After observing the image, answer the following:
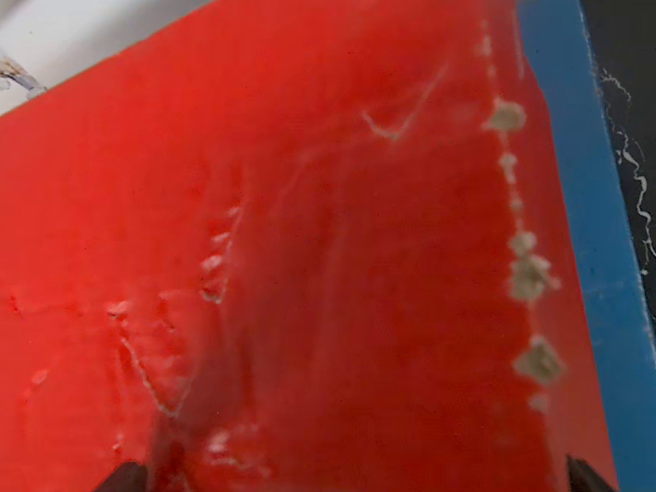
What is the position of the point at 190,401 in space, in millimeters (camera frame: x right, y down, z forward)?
(-25, 27, 96)

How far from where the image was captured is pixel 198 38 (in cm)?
9.6

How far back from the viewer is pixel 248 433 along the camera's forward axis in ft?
0.296

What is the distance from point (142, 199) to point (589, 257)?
8.38 inches

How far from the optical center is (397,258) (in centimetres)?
7.7

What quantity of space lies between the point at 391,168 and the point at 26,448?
10.6 centimetres

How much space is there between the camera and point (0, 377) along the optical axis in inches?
5.04

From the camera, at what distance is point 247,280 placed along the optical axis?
0.091m

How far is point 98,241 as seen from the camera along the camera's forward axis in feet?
0.362

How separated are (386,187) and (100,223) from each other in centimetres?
6.7

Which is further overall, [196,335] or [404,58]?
[196,335]

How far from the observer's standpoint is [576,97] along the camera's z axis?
25.1 centimetres

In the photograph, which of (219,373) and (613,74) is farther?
(613,74)

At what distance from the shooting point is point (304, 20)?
0.084 m

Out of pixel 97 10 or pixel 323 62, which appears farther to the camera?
pixel 97 10

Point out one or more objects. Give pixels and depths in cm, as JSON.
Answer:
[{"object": "blue shoebox", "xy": [598, 216], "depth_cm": 23.6}]

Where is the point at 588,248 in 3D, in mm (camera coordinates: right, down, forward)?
(129, 1, 236)
